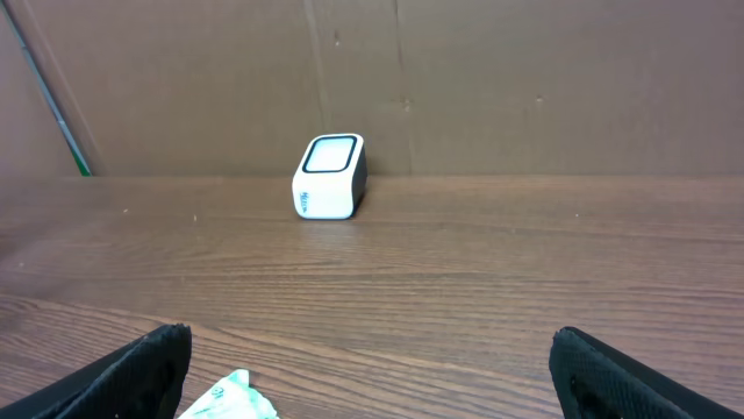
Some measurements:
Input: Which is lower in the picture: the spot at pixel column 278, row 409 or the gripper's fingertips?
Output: In the picture, the spot at pixel column 278, row 409 appears lower than the gripper's fingertips.
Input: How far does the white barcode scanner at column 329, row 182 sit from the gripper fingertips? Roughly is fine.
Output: Estimated at 43 cm.
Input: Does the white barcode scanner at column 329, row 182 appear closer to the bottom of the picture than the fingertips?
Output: No.
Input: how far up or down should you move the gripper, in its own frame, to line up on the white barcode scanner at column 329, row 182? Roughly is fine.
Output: Move 11 cm down.
